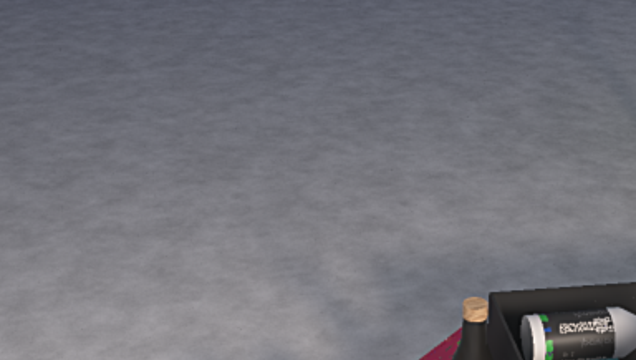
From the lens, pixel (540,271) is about 1.76 m away.
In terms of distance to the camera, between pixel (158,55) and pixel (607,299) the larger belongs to pixel (158,55).
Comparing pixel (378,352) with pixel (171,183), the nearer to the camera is pixel (378,352).
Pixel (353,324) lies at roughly 1.63 m from the camera.
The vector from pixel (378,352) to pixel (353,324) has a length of 0.09 m.
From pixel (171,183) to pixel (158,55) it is 0.88 m.
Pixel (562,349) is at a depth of 1.28 m.
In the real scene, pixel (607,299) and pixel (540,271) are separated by 0.38 m, point to point.
